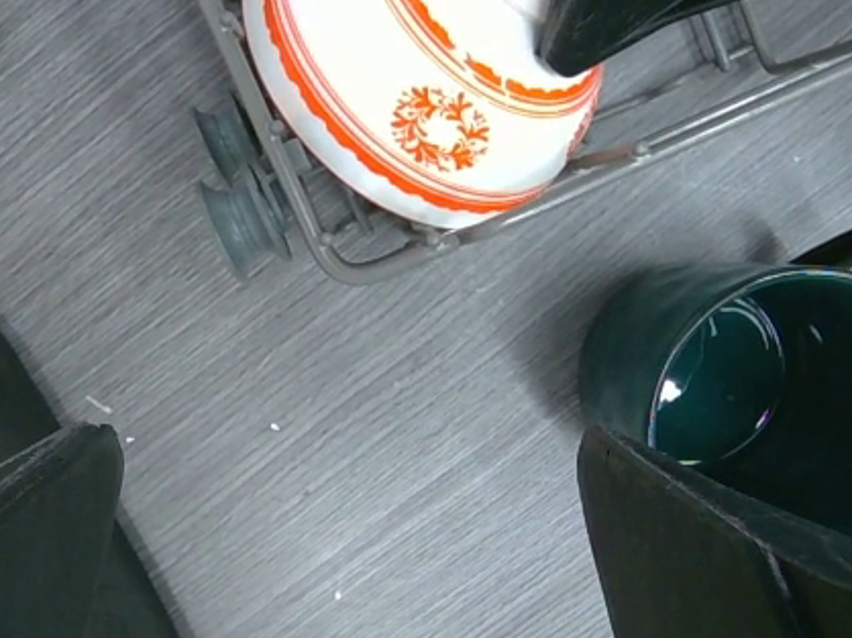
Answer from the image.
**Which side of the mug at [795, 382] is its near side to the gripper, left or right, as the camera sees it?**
left

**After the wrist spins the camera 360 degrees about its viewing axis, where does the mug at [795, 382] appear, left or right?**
right

